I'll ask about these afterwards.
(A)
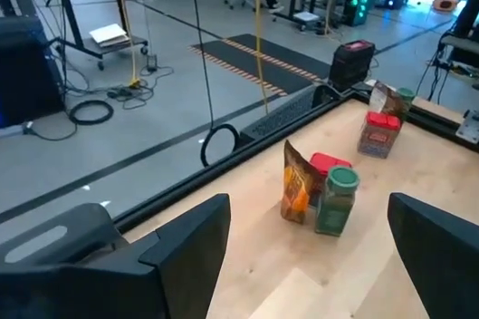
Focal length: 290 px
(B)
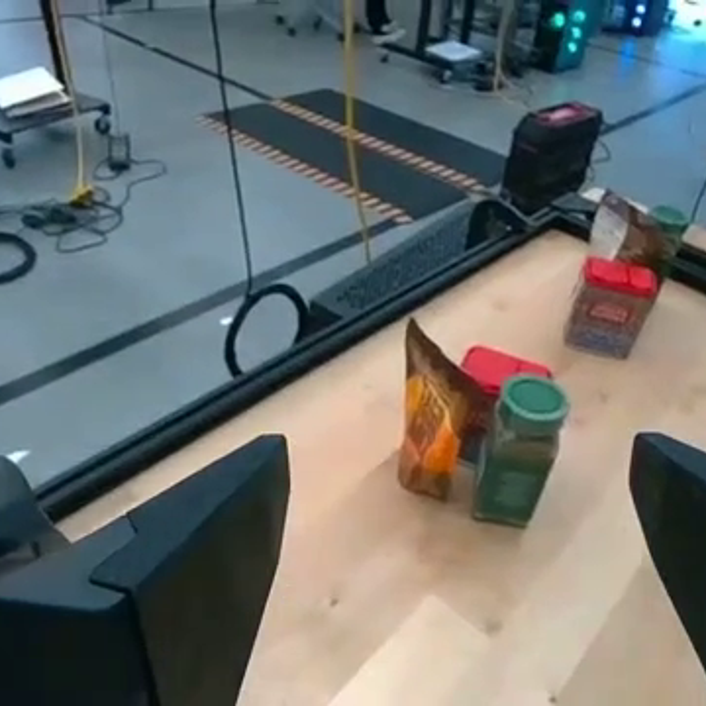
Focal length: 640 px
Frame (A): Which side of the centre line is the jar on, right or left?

right

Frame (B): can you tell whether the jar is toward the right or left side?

right

